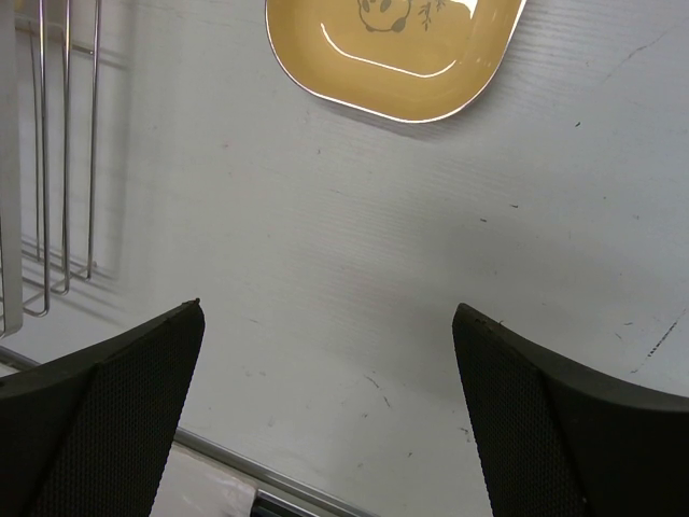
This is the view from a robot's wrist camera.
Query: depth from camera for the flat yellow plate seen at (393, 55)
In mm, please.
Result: The depth of the flat yellow plate seen at (393, 55) is 270 mm.
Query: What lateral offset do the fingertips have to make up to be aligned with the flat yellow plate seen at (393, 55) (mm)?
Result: Measured left/right from the fingertips, the flat yellow plate seen at (393, 55) sits 36 mm right.
